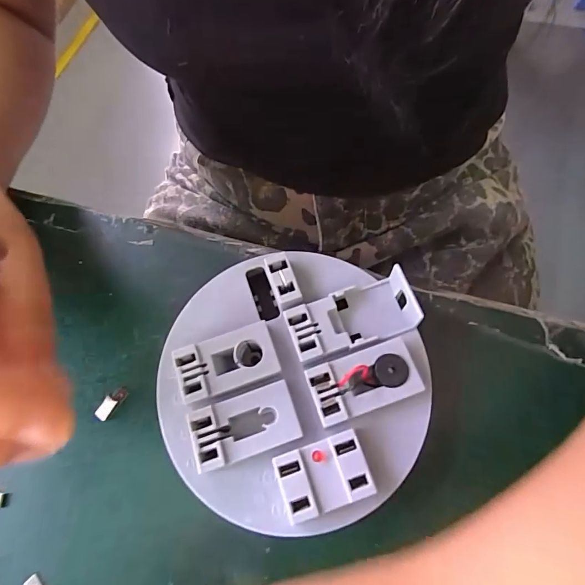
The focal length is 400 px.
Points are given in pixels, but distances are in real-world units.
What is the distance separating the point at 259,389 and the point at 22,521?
10.7 cm

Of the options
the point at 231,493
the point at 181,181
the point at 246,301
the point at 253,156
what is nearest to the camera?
the point at 231,493

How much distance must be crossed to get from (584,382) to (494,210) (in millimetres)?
212

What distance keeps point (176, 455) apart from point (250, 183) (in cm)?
23.0

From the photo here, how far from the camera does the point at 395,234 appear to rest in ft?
1.092

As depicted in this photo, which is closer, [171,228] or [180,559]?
[180,559]

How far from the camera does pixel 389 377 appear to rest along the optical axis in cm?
14.5

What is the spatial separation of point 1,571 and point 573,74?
6.067ft

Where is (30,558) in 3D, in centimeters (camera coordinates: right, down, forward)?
(-9.8, 9.9, 15.3)

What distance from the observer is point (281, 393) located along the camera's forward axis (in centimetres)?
14.7

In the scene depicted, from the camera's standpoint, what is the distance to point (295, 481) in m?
0.135

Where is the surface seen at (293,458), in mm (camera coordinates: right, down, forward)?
(0, 56, 137)

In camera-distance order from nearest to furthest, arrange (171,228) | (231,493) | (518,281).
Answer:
(231,493) → (171,228) → (518,281)

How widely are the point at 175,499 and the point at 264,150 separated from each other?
0.236 metres

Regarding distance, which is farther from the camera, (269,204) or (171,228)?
(269,204)

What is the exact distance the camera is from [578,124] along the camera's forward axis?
1373 mm

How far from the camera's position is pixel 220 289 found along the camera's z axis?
0.170 metres

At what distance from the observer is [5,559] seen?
15.4 centimetres

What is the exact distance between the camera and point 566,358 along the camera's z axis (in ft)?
0.531

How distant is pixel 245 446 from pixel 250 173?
232 millimetres

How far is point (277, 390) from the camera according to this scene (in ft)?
0.484

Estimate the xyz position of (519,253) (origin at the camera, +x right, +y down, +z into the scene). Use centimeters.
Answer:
(20.5, -3.6, 36.2)

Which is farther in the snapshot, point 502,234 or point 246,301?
point 502,234
